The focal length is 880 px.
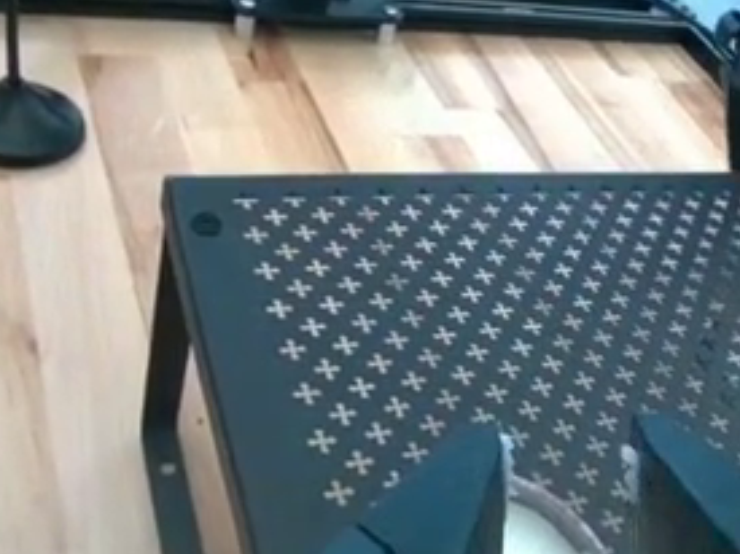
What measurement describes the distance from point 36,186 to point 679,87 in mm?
523

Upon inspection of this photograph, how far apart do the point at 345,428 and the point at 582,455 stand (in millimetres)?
70

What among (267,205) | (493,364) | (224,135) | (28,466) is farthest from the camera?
(224,135)

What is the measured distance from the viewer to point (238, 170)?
52.5cm

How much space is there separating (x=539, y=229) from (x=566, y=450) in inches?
3.85

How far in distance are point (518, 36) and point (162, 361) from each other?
488mm

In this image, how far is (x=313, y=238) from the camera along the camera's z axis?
289 millimetres

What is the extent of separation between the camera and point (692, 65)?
2.537 ft

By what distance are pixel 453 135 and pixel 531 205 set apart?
28.1 cm

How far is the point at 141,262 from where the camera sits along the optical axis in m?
0.458

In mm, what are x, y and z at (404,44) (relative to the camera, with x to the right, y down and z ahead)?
(29, -178, 677)

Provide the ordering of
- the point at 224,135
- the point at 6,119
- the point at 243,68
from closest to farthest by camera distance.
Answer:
the point at 6,119, the point at 224,135, the point at 243,68

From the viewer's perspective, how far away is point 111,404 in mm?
393

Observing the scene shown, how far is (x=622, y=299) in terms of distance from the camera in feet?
0.989

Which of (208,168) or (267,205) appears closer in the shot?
(267,205)

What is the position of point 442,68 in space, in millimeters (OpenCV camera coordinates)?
(57, -157, 664)

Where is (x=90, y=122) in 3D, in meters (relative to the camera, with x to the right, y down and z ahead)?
(-0.157, -0.088, 0.529)

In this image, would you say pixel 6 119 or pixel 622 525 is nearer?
pixel 622 525

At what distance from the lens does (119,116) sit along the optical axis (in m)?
0.536

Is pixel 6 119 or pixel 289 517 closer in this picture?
pixel 289 517

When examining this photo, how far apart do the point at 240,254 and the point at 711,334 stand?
0.163 m

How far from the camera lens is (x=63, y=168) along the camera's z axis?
1.625ft

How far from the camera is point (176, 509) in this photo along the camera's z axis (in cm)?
36.1
